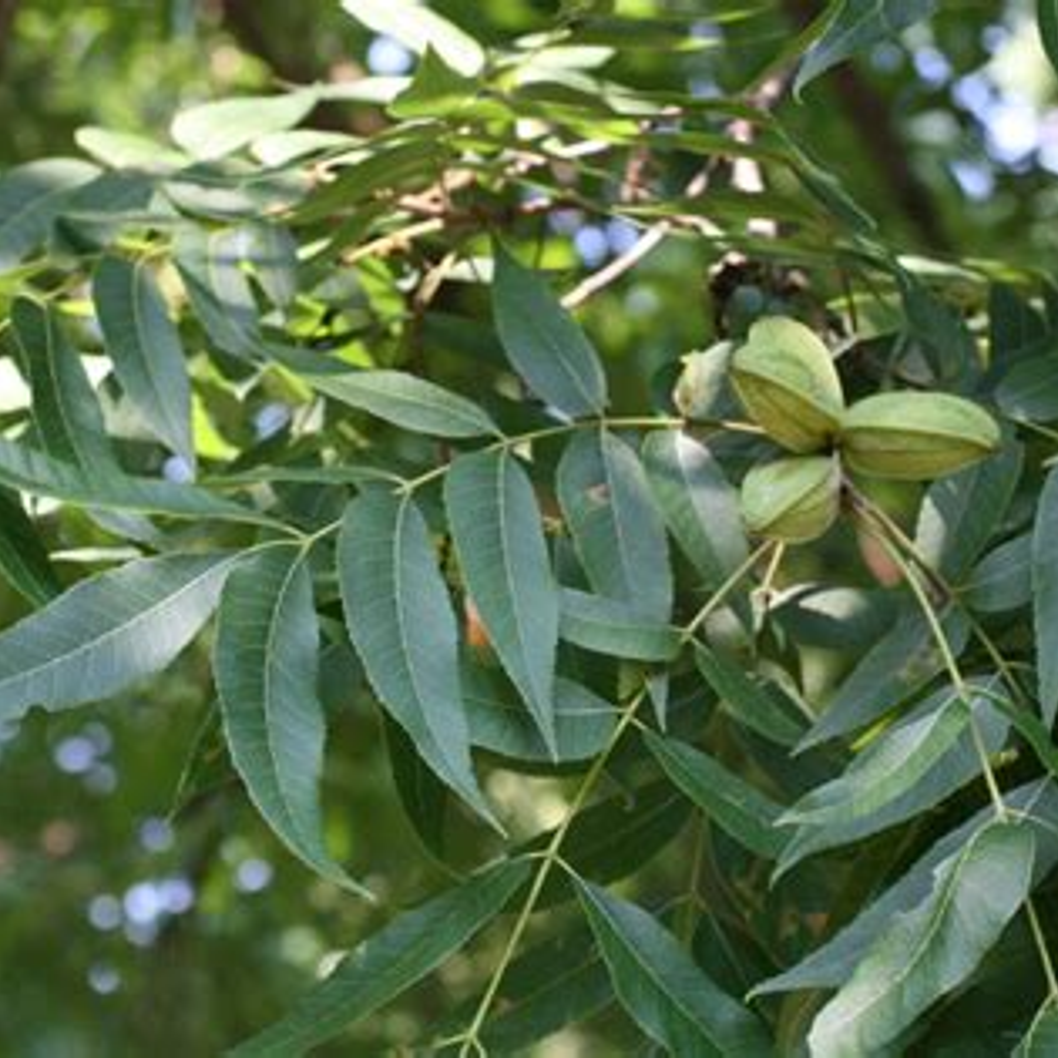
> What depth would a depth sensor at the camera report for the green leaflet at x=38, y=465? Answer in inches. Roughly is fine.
38
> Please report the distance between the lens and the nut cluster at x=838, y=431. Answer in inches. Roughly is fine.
40
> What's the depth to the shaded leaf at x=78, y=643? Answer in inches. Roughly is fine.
38
